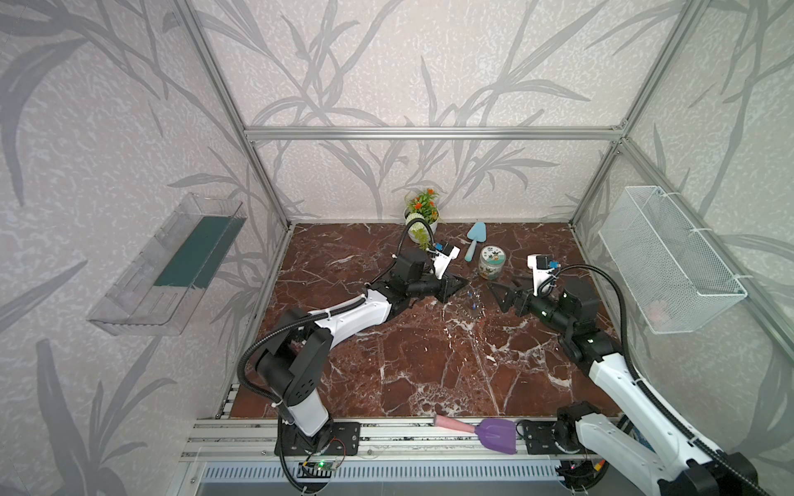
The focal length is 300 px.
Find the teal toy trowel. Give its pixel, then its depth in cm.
(478, 232), 119.4 cm
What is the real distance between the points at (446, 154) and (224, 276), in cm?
80.9
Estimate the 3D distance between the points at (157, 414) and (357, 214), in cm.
84.3
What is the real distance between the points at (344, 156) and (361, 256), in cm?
35.9
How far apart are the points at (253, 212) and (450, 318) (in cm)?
77.1
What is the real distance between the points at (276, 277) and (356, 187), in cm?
43.7
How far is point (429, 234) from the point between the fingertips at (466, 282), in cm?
17.6
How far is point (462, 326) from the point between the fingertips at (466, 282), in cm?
19.7
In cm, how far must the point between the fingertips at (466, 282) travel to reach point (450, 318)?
20.0
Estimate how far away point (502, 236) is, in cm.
119.8
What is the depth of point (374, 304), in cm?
60.5
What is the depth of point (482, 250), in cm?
104.1
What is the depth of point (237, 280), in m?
0.968
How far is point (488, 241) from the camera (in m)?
1.180
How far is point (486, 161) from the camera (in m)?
1.087
